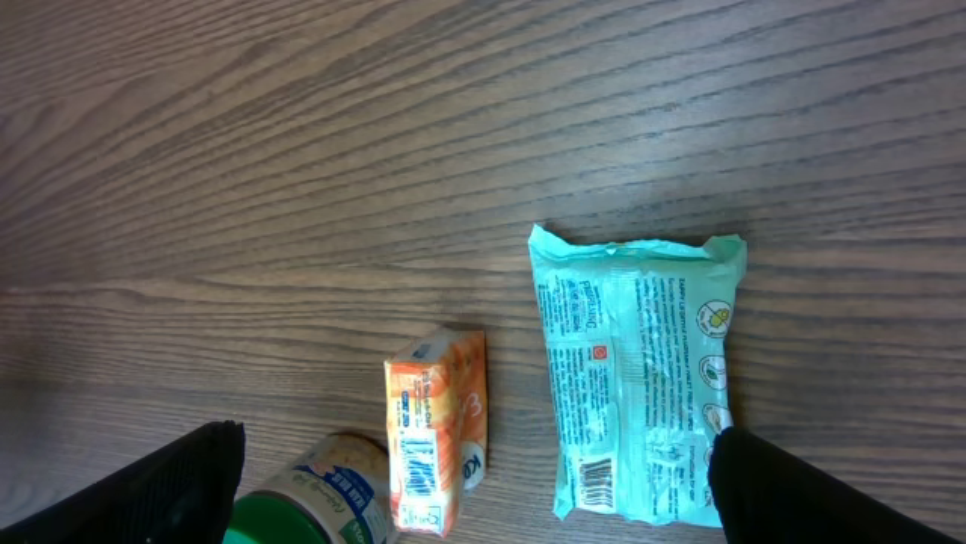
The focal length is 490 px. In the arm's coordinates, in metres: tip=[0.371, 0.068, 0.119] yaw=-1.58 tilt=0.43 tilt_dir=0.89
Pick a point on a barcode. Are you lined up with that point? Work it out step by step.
Barcode: at (595, 470)
Where the gripper would land: (568, 320)
Gap right in the picture ≈ 0.013 m
Gap up in the picture ≈ -0.063 m
Picture right, in the arm's axes = (cos(yaw), sin(yaw)) = (cos(-1.58), sin(-1.58)) = (-0.009, -1.000)
Picture up, in the arm's axes = (-sin(yaw), cos(yaw)) = (1.000, -0.009)
Move = gap right · picture right + gap up · picture up = 0.013 · (-0.009, -1.000) + (-0.063) · (1.000, -0.009) = (-0.063, -0.012) m
Goal = tip + move = (0.371, 0.068) + (-0.063, -0.012) = (0.308, 0.056) m
Length of the move = √((-0.063)² + (-0.012)²) = 0.064 m
Lined up (within 0.02 m)? 0.064 ≥ 0.02, so no
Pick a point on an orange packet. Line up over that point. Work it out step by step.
Orange packet: at (438, 369)
Where the gripper would land: (568, 320)
Gap right in the picture ≈ -0.045 m
Gap up in the picture ≈ -0.018 m
Picture right, in the arm's axes = (cos(yaw), sin(yaw)) = (cos(-1.58), sin(-1.58)) = (-0.009, -1.000)
Picture up, in the arm's axes = (-sin(yaw), cos(yaw)) = (1.000, -0.009)
Move = gap right · picture right + gap up · picture up = -0.045 · (-0.009, -1.000) + (-0.018) · (1.000, -0.009) = (-0.018, 0.045) m
Goal = tip + move = (0.371, 0.068) + (-0.018, 0.045) = (0.353, 0.113) m
Length of the move = √((-0.018)² + 0.045²) = 0.048 m
Lined up before moving (within 0.02 m)? 0.048 ≥ 0.02, so no
